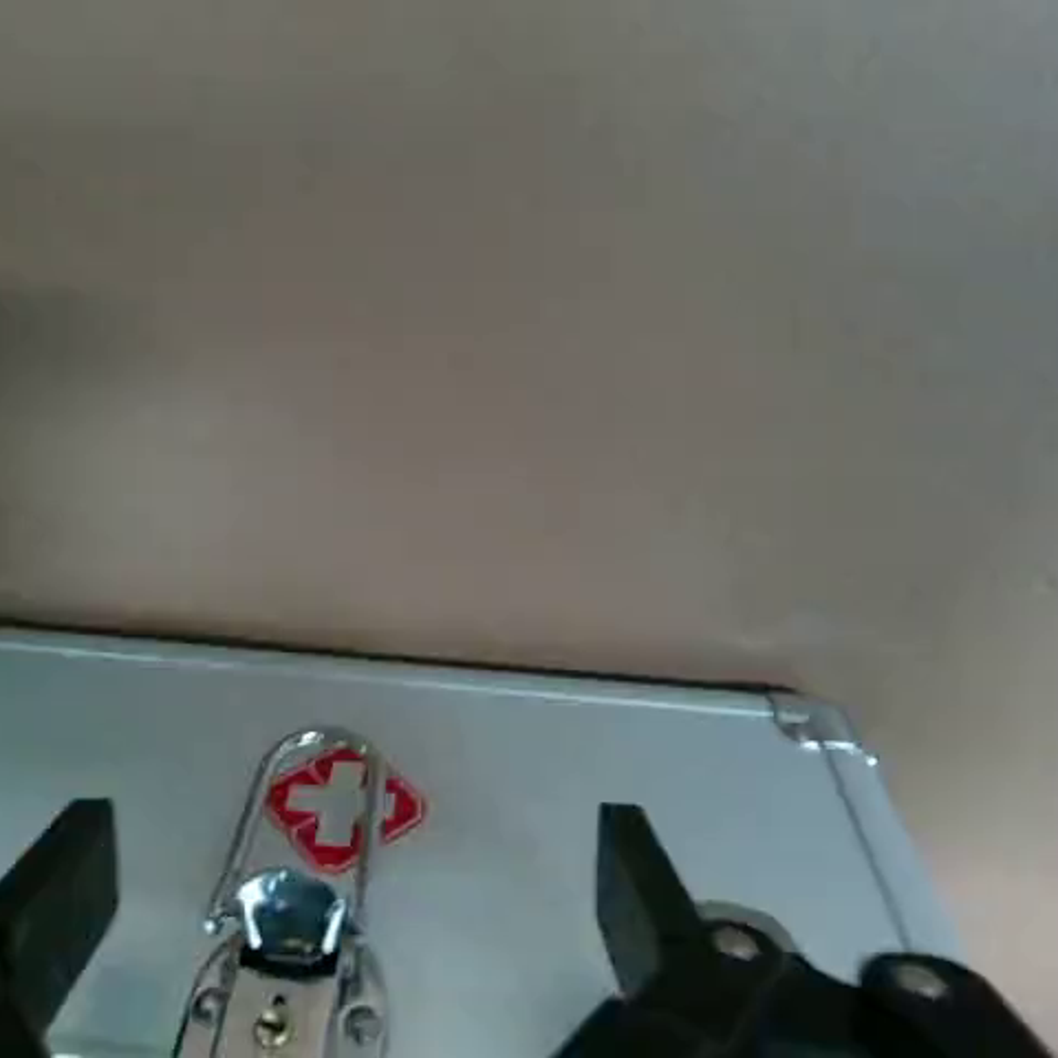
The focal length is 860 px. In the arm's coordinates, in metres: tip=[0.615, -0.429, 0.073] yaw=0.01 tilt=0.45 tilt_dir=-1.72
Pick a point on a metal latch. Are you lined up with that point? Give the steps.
Metal latch: pixel (294, 986)
Where the gripper would land: (361, 818)
Error right in the image ~ -0.007 m
Error up in the image ~ -0.009 m
Image right, in the arm's axes = (cos(yaw), sin(yaw)) = (cos(0.01), sin(0.01)) = (1.000, 0.010)
Image up, in the arm's axes = (-sin(yaw), cos(yaw)) = (-0.010, 1.000)
Move = error right * image right + error up * image up = -0.007 * (1.000, 0.010) + (-0.009) * (-0.010, 1.000) = (-0.007, -0.009) m
Goal = tip + move = (0.615, -0.429) + (-0.007, -0.009) = (0.608, -0.438) m
Length of the move = sqrt((-0.007)**2 + (-0.009)**2) = 0.011 m
Lined up (within 0.02 m)? 0.011 < 0.02, so yes
